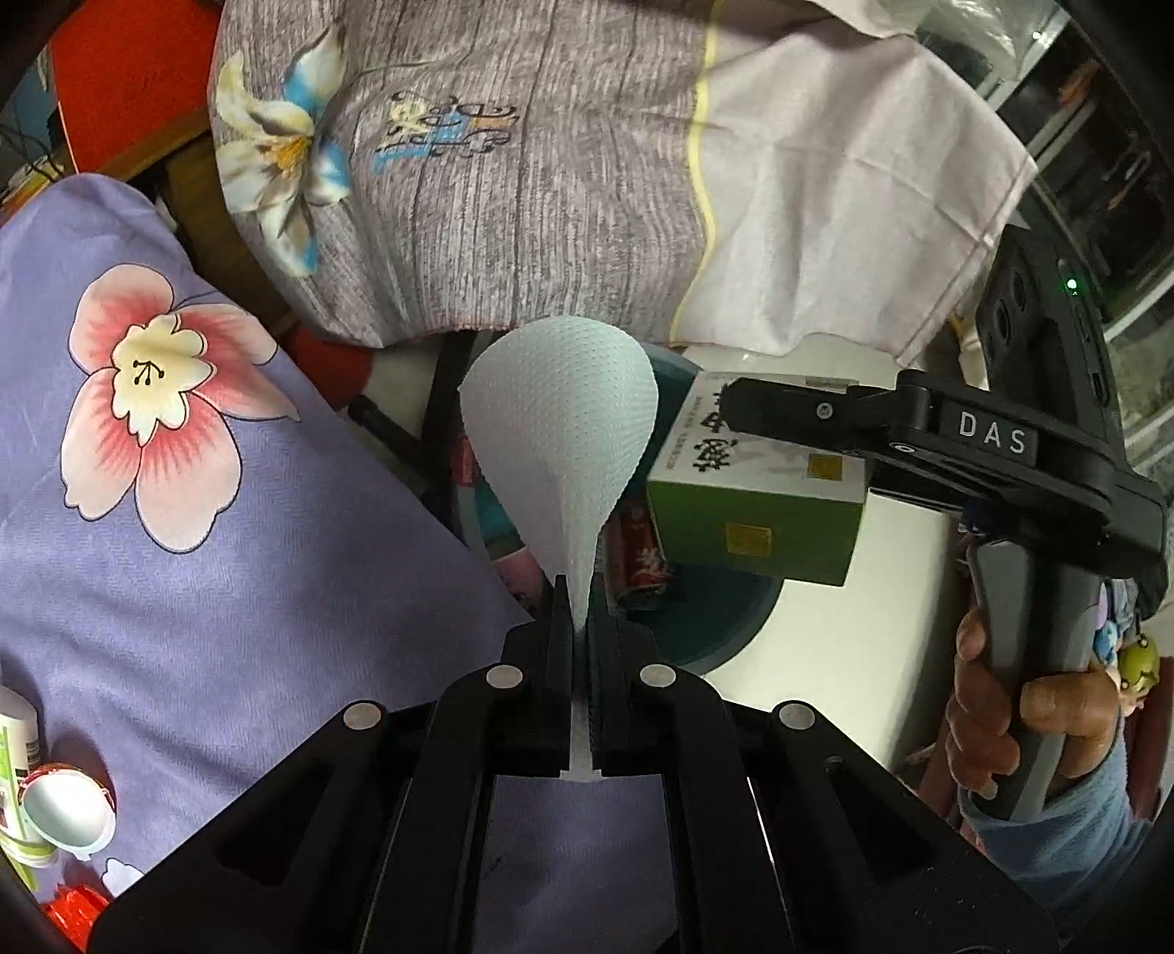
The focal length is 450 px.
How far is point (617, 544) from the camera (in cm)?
38.7
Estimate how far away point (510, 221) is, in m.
0.282
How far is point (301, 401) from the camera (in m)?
0.196
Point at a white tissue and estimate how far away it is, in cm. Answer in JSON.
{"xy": [562, 448], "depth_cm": 12.3}
